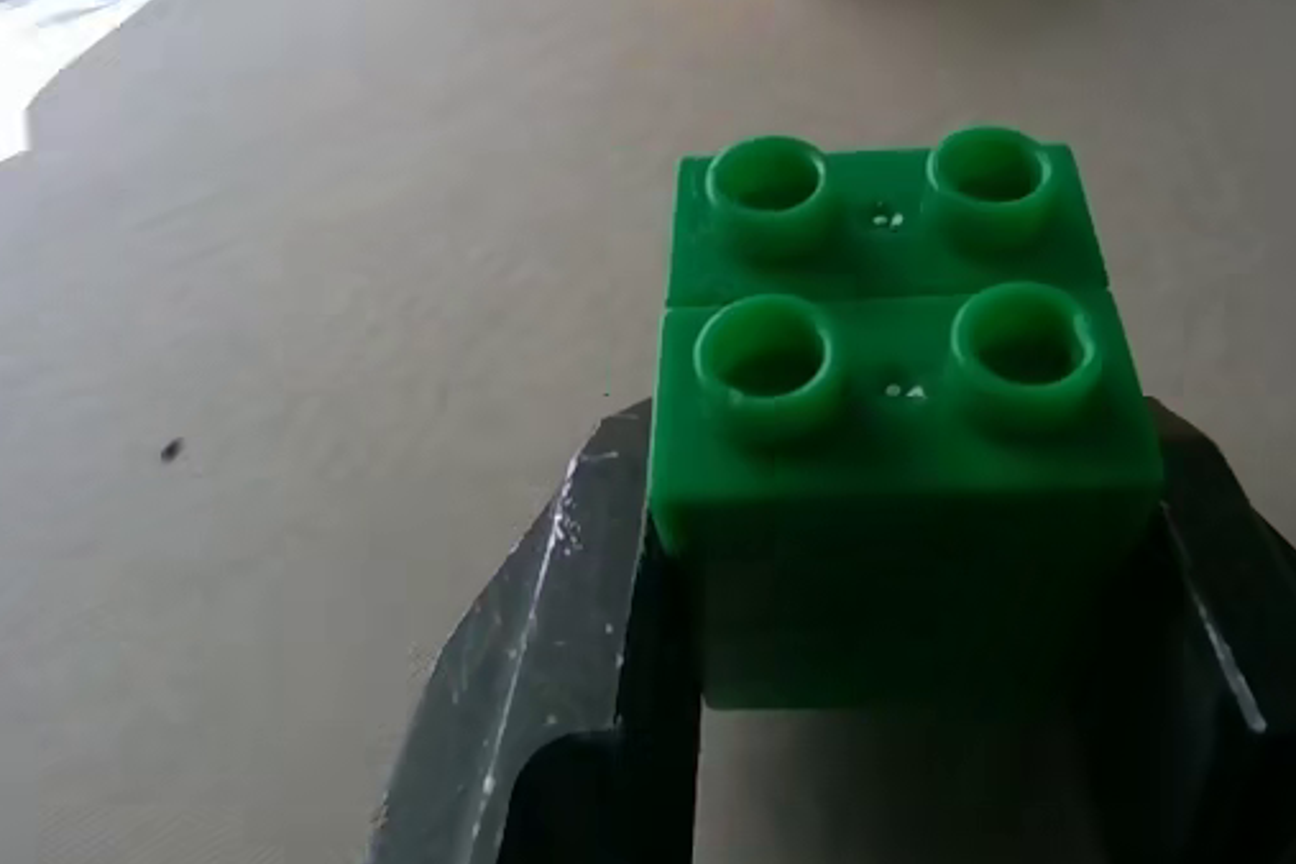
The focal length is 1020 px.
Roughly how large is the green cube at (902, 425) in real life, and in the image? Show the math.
Real size ≈ 4.4 cm
Edges: (892, 152), (912, 698)
Size in pixels = √((912 - 892)² + (698 - 152)²) = 546 px
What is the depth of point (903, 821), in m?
0.07
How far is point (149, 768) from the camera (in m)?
0.09
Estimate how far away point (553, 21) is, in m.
0.17
